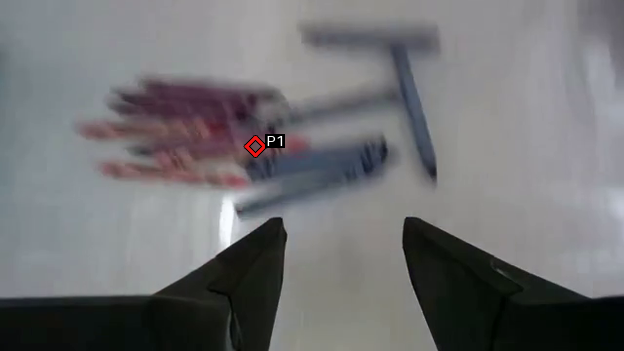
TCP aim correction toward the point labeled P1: 0.047 m left and 0.008 m up.
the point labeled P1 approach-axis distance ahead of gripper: 0.090 m.
